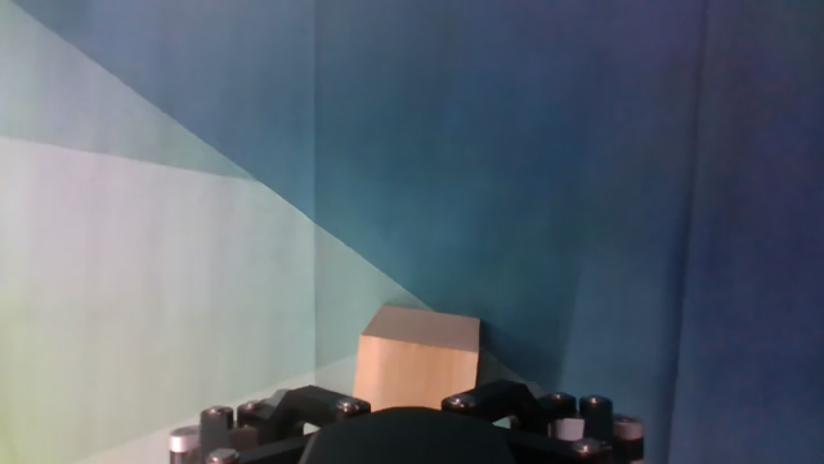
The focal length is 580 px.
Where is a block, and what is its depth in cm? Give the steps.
Position in the image: (419, 348)
Opposite edges: (359, 355), (476, 369)
Size in pixels = sqrt((476 - 359)^2 + (369 - 355)^2) = 118 px
True size ≈ 5.6 cm
Distance = focal length * true size / size in pixels = 580 * 5.6 / 118 = 27.5 cm
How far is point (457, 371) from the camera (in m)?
0.270
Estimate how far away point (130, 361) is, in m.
0.348
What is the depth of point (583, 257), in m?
0.314
